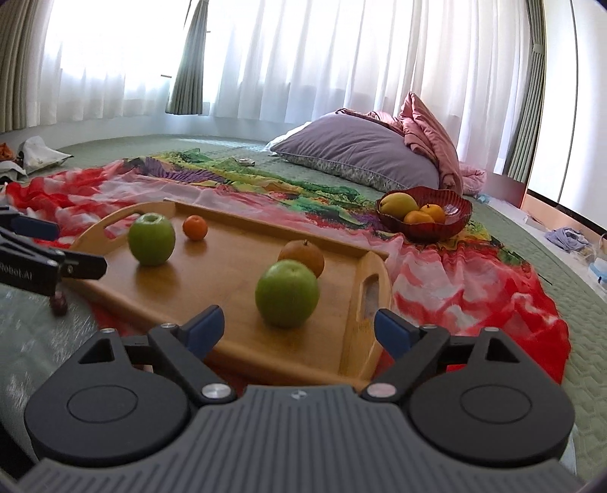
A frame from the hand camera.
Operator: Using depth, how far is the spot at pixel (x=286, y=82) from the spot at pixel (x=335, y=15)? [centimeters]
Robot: 54.8 cm
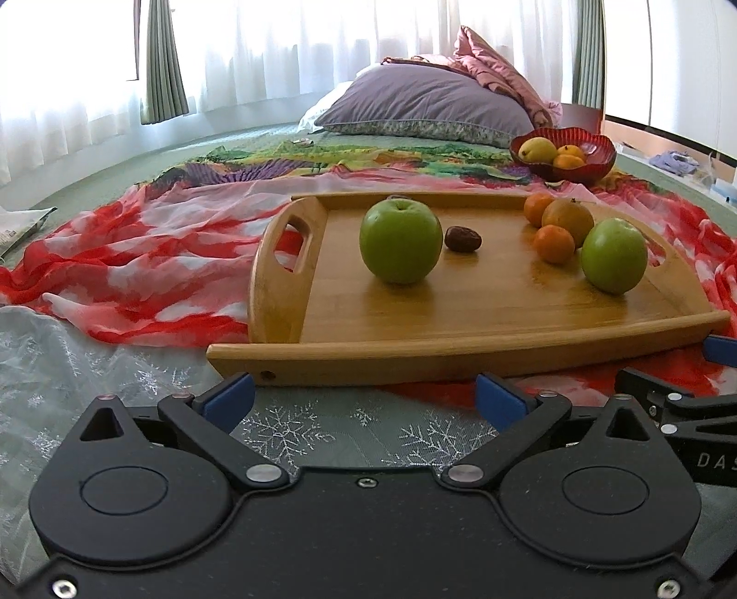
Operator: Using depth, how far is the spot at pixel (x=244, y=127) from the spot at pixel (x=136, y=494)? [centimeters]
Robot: 179.8 cm
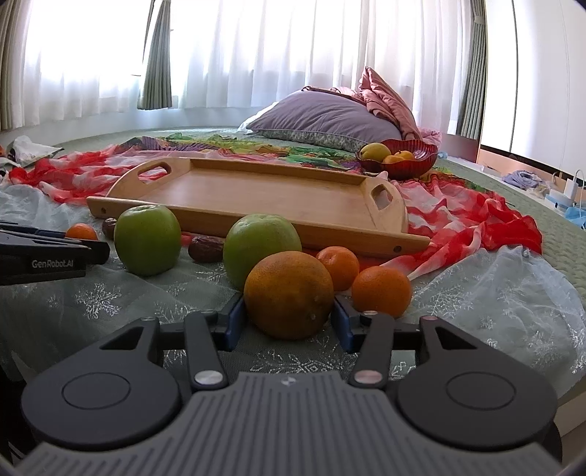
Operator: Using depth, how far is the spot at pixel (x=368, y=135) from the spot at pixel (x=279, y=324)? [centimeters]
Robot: 96.2 cm
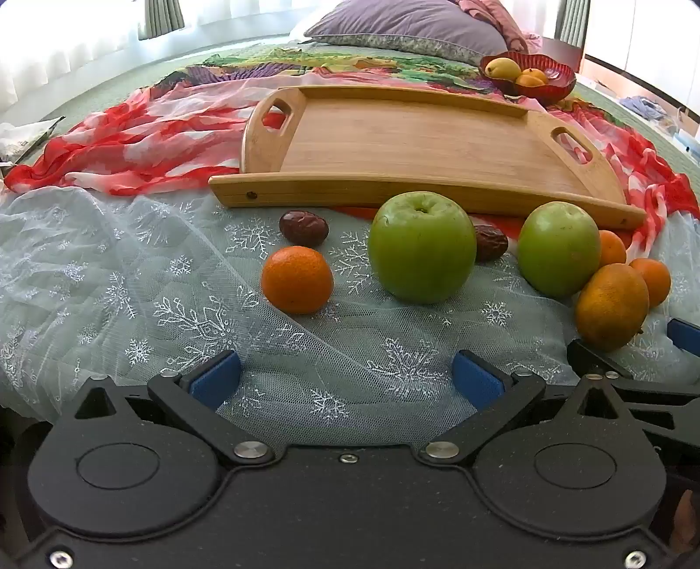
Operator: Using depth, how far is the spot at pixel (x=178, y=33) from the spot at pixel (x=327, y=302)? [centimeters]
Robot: 192.2 cm
